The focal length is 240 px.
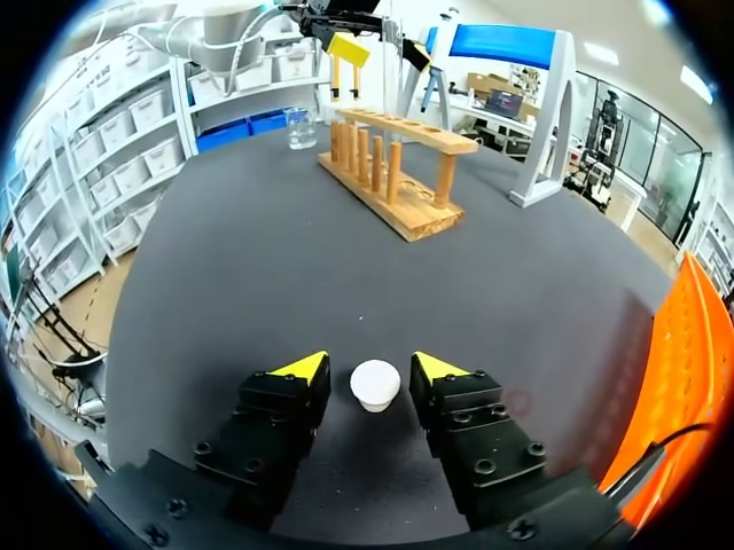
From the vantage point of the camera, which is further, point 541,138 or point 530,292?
point 541,138

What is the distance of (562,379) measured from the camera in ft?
0.354

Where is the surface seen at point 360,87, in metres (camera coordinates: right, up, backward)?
(-0.118, 1.873, -2.005)

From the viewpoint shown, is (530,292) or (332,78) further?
(332,78)

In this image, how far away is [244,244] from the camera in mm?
209

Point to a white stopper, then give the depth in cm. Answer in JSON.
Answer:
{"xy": [376, 385], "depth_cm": 9.5}

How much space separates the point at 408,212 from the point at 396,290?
0.083 metres

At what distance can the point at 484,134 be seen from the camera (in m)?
2.739

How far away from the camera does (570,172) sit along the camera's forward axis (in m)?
2.199

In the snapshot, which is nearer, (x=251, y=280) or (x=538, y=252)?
(x=251, y=280)

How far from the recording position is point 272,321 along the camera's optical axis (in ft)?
0.488

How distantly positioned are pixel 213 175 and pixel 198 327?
1.173 feet

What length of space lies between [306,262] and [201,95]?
1886 mm

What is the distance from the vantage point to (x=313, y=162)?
1.199 feet

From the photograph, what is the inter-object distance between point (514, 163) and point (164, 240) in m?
0.611

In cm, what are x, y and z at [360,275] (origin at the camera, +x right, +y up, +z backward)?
(-0.8, -0.6, -17.9)

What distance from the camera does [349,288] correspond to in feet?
0.559

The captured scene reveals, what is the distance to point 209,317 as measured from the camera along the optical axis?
14.8 centimetres
